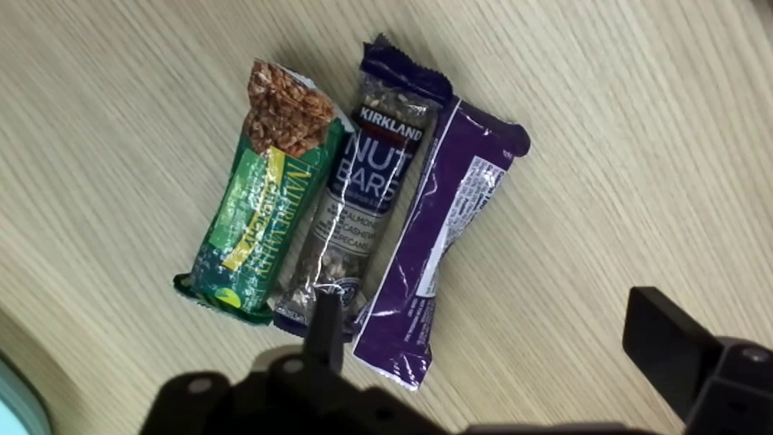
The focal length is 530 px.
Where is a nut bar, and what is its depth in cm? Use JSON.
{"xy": [478, 142], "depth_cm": 23.7}
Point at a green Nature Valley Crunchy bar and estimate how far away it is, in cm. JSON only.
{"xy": [295, 129], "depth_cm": 23.6}
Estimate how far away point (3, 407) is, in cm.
29.0
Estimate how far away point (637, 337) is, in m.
0.15
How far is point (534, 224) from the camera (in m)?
0.27
